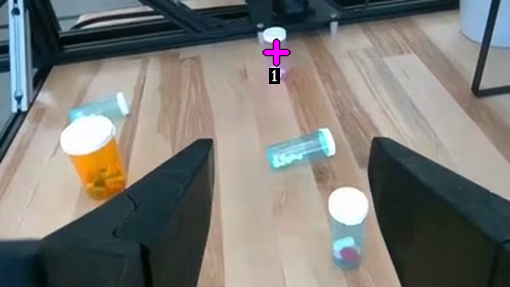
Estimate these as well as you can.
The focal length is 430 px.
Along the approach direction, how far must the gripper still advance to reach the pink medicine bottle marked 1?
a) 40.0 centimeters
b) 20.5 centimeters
a
